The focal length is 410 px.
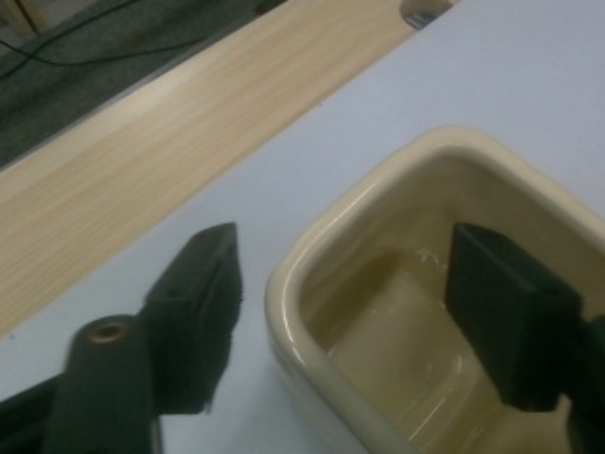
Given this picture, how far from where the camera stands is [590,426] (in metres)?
0.06

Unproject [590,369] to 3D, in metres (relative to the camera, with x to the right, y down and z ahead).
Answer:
(0.045, 0.023, 0.064)

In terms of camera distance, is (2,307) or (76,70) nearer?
(2,307)

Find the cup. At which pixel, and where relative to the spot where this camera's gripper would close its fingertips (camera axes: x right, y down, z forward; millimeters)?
[358, 201], offset (4, -14, -8)

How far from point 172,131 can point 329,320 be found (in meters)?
0.16

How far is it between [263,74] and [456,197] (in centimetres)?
20.5

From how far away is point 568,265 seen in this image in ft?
0.38

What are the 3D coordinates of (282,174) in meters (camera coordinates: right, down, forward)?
(-0.011, -0.029, 0.229)

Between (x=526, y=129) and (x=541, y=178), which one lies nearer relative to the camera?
(x=541, y=178)

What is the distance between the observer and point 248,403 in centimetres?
17.8

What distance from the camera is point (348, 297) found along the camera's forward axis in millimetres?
194

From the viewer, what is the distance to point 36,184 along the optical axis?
0.24 m

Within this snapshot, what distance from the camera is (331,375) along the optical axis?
0.291 ft

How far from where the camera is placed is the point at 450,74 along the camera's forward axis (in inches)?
10.69

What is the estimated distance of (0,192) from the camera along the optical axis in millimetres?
236

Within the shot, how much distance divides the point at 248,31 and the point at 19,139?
966 millimetres

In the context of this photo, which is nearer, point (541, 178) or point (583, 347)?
point (583, 347)

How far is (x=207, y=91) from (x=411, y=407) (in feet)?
0.75
